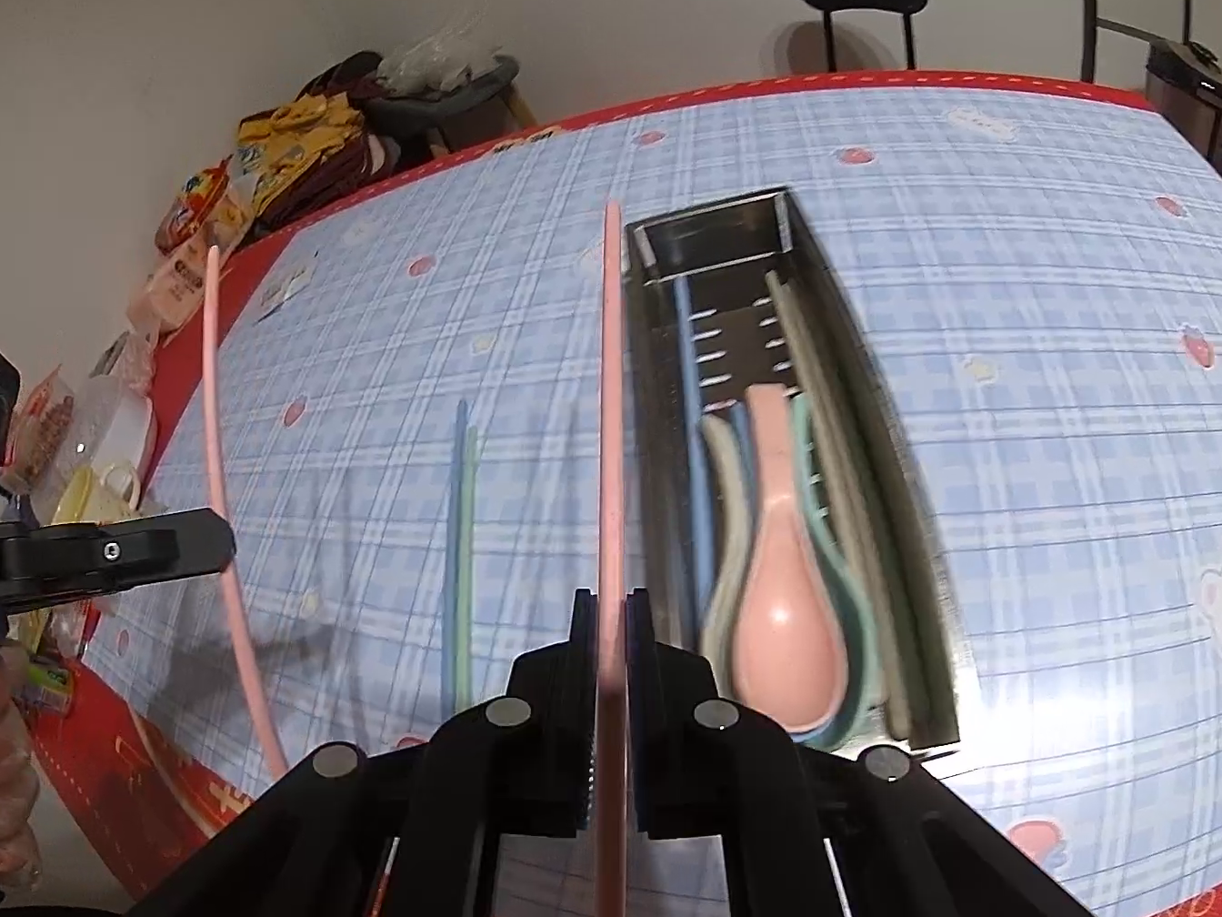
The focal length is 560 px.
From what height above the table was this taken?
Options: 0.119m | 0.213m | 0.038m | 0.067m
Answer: 0.213m
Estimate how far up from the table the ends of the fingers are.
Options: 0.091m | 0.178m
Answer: 0.091m
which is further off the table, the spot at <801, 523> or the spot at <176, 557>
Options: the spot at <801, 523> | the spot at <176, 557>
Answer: the spot at <176, 557>
